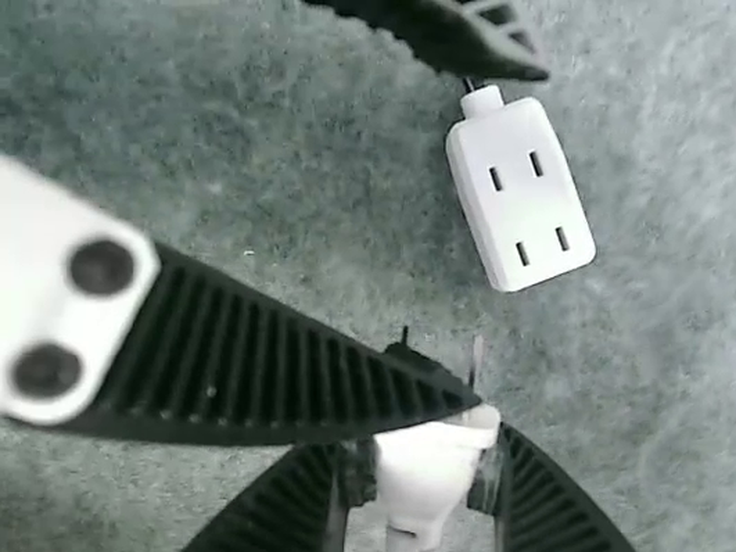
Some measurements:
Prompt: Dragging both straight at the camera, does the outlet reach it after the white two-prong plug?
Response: Yes.

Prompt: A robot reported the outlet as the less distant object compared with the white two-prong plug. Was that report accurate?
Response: No.

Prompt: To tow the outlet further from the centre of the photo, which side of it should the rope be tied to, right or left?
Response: Right.

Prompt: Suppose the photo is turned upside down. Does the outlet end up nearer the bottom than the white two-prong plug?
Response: Yes.

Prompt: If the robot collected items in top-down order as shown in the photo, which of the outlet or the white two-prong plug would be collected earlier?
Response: The outlet.

